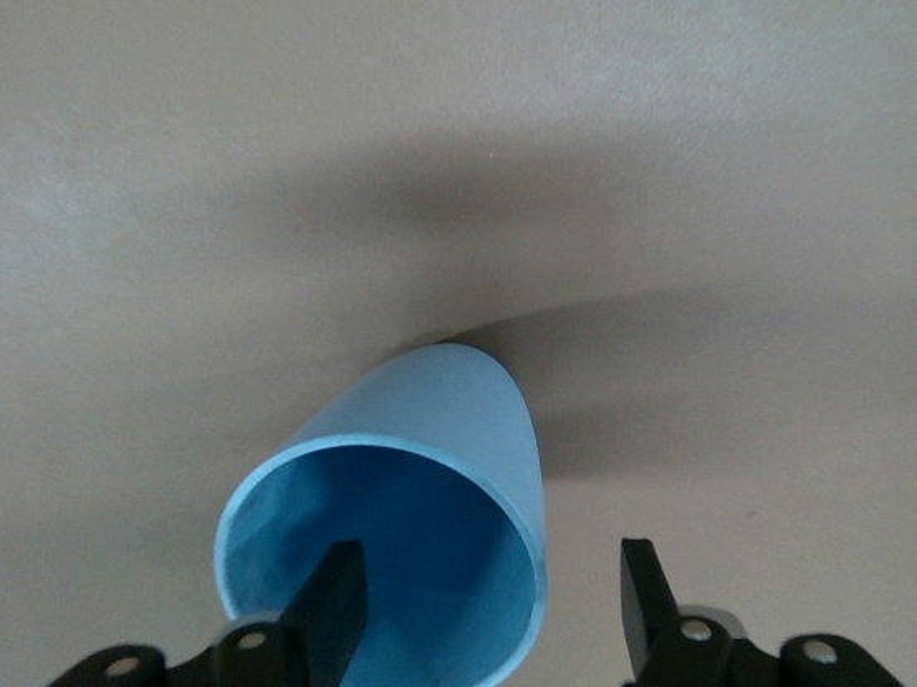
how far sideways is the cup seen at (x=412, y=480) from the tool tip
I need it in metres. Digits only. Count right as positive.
-0.036
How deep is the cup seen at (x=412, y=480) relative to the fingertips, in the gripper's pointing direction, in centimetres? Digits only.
8.7
